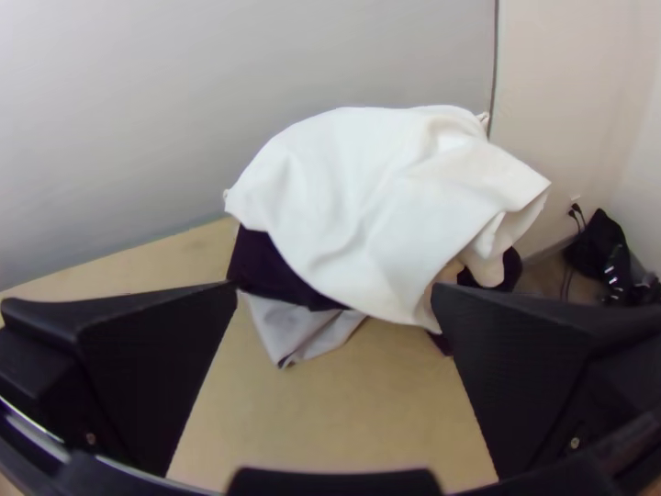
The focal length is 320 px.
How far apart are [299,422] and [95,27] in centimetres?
59.5

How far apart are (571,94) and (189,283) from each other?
3.117ft

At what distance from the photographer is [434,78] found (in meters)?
0.501

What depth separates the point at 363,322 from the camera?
0.332m

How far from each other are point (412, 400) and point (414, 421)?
0.022 m

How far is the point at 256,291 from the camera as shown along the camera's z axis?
0.333m

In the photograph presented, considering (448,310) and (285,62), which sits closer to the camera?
(448,310)

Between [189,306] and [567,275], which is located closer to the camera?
[189,306]

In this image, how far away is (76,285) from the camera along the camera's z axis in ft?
1.385

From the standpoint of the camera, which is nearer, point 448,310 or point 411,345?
point 448,310

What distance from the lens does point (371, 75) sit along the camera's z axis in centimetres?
47.6

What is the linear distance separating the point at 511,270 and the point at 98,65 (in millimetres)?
634

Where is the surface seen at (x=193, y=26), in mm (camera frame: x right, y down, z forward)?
(-208, -319, 347)

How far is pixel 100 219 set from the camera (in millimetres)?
538

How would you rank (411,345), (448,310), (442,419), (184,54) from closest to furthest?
(448,310)
(442,419)
(411,345)
(184,54)

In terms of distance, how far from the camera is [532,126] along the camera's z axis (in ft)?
2.049

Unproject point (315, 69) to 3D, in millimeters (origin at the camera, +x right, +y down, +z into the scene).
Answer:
(-26, -285, 447)

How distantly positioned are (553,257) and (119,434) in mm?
1774

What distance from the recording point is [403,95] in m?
0.516

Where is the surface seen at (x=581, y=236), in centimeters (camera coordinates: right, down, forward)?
(123.3, -1.4, 119.2)

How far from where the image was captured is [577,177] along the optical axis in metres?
0.842

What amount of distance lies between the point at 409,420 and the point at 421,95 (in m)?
0.527

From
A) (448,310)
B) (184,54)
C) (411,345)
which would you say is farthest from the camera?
(184,54)
